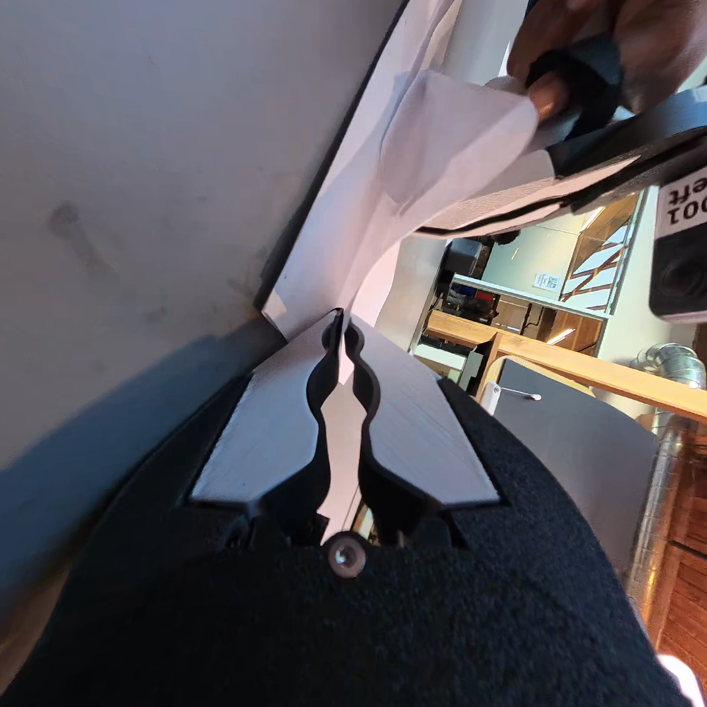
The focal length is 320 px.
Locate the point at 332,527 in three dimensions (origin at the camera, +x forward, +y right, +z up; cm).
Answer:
(42.1, -2.8, -22.5)

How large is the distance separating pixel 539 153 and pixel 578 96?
0.093ft

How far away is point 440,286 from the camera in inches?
28.26

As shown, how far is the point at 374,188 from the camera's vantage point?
0.138 m

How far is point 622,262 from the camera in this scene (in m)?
3.936

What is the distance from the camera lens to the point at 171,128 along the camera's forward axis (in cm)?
5.3

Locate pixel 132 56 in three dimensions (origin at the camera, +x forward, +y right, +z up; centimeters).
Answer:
(4.5, -3.2, 4.2)

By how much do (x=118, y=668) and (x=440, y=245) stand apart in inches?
20.86

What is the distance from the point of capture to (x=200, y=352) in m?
0.078

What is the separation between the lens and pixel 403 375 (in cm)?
9.8

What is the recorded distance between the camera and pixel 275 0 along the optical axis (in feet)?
0.211

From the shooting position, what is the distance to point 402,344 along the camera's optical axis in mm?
466

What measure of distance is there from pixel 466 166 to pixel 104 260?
130 millimetres

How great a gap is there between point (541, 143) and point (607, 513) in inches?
29.05

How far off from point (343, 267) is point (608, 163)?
119mm

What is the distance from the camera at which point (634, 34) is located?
13.0 centimetres

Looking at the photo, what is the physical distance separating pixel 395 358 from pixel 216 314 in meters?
0.056

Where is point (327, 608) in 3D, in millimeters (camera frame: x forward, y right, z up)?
(47, -4, -36)
